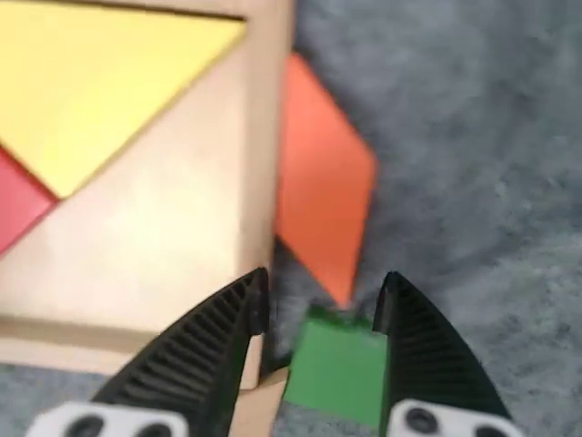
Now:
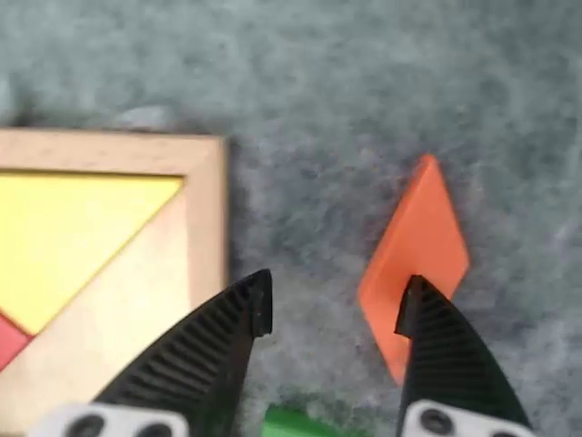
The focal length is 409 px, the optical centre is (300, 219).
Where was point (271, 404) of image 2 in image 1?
[312, 303]
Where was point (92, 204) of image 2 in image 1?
[143, 43]
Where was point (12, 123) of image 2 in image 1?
out of view
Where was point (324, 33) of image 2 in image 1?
out of view
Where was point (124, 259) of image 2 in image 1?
[169, 122]
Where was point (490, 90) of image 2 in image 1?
out of view
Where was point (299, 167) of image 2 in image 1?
[374, 27]
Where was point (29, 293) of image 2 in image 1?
[62, 148]
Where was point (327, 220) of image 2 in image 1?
[397, 94]
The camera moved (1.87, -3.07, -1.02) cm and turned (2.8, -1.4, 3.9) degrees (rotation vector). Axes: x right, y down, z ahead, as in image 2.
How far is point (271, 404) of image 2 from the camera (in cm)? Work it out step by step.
Match in image 1: (312, 303)
Lens distortion: small
Corrected for the turn = (312, 303) rotated by (-2.8, 1.4, -3.9) degrees = (329, 323)
Parallax in y = 323 − 404 = -81 px
Pixels from centre = 323 − 219 = 104 px
Depth = (focal length × move down − pixels from centre × move ahead) / parallax = (409 × (-3.07) − 104 × (-1.02)) / (-81) = (-1255.63 − (-106.08)) / (-81) = -1149.55 / (-81) = 14.2 cm
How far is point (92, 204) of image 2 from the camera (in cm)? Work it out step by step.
Match in image 1: (143, 43)
Lens distortion: small
Corrected for the turn = (143, 43) rotated by (-2.8, 1.4, -3.9) degrees = (147, 78)
Parallax in y = 78 − 204 = -126 px
Pixels from centre = 78 − 219 = -141 px
Depth = (focal length × move down − pixels from centre × move ahead) / parallax = (409 × (-3.07) − (-141) × (-1.02)) / (-126) = (-1255.63 − 143.82) / (-126) = -1399.45 / (-126) = 11.1 cm
